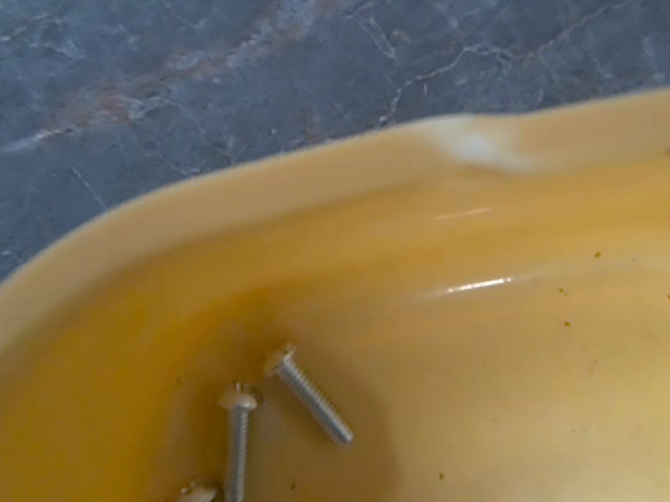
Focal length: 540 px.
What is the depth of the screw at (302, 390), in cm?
10.8
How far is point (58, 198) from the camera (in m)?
0.123
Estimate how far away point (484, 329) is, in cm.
11.2
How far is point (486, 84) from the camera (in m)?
0.122
